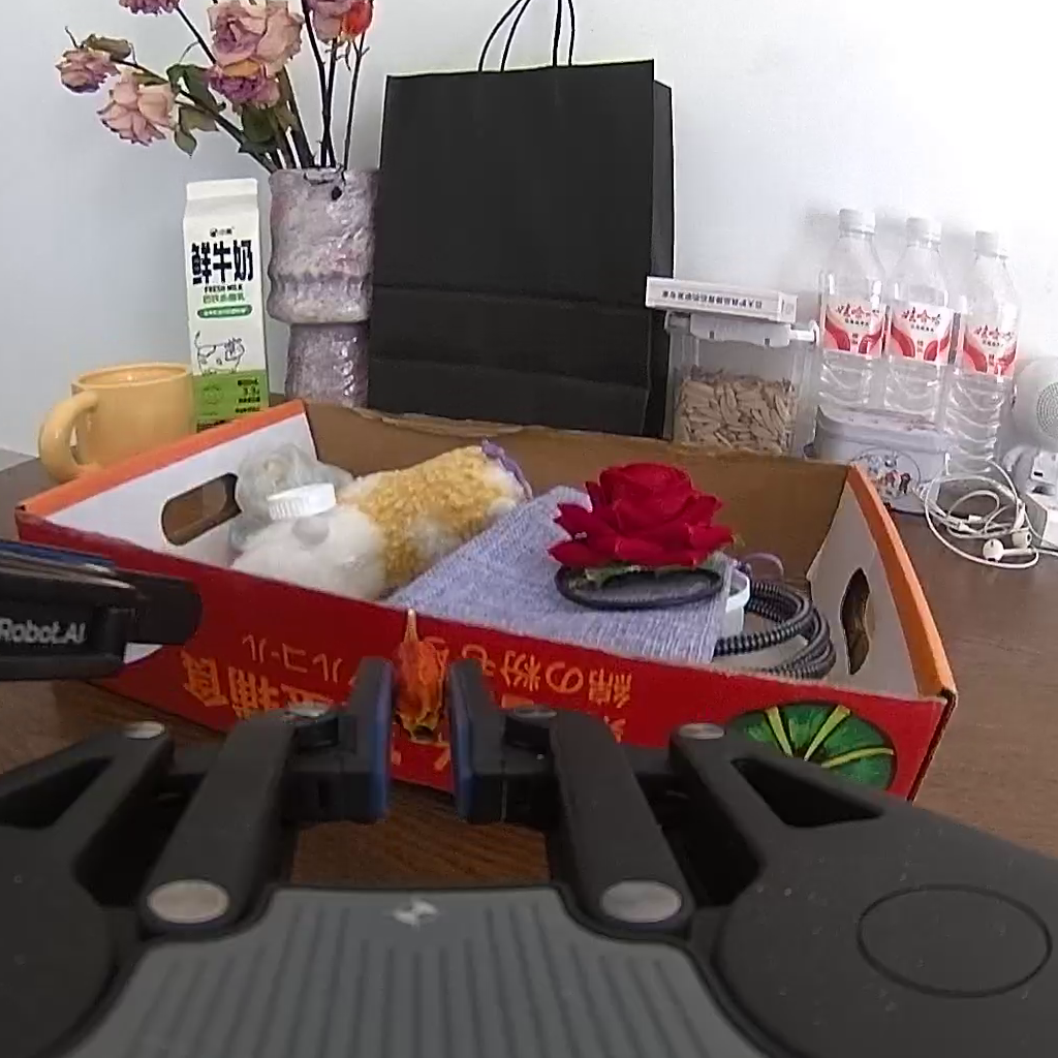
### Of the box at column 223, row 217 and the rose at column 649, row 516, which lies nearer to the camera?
the rose

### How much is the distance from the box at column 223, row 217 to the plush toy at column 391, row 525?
~461 mm

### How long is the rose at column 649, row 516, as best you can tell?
~54 mm

